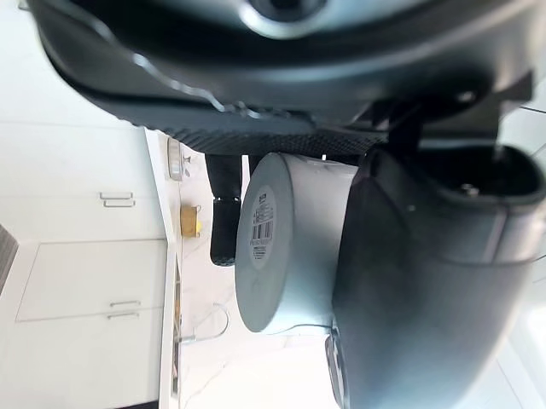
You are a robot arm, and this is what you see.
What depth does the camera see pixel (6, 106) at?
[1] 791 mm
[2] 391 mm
1
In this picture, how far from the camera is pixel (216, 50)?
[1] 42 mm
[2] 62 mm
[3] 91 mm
1
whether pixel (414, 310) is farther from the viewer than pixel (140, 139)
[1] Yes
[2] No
2
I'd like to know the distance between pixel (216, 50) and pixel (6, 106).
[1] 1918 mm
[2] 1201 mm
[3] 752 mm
2
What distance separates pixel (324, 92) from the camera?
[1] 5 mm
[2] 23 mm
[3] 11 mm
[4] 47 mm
4
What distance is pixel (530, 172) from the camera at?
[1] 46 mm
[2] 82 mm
1
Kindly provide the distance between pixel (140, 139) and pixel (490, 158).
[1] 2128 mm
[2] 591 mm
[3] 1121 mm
3
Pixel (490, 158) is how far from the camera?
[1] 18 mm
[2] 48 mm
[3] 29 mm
2
